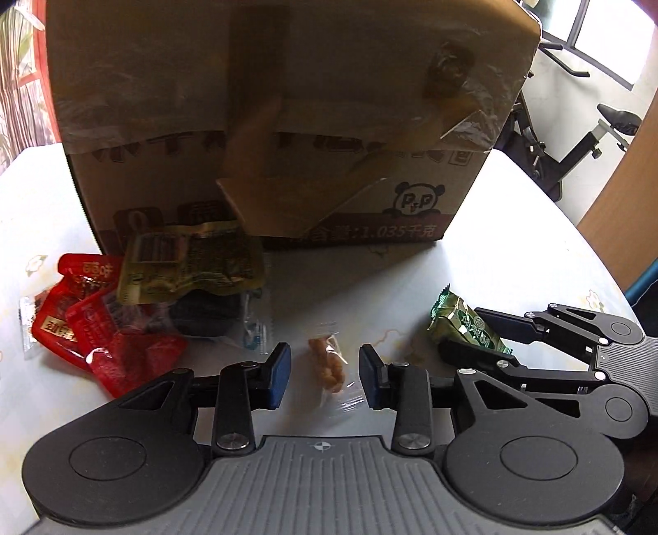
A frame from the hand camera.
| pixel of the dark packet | x=210, y=313 |
